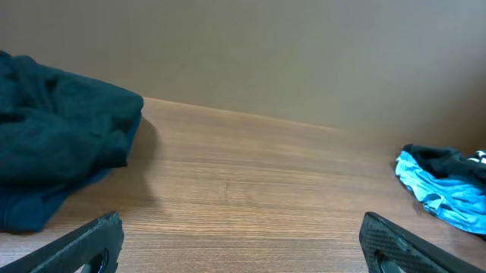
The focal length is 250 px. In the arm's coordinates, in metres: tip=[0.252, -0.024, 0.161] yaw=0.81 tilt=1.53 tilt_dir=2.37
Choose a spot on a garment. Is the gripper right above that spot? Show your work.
Garment: pixel (70, 114)
Where the gripper would land: below the picture
Offset right in the picture ≈ -0.193 m
Offset up in the picture ≈ 0.204 m
Picture right, in the arm's axes = (cos(yaw), sin(yaw)) = (cos(0.81), sin(0.81)) = (0.689, 0.724)
Picture up, in the arm's axes = (-sin(yaw), cos(yaw)) = (-0.724, 0.689)
Move = offset right × picture right + offset up × picture up = -0.193 × (0.689, 0.724) + 0.204 × (-0.724, 0.689) = (-0.281, 0.001) m
New position = tip + move = (0.252, -0.024) + (-0.281, 0.001) = (-0.029, -0.023) m
Length of the move = √((-0.281)² + 0.001²) = 0.281 m
Lined up (within 0.02 m)? 0.281 ≥ 0.02, so no
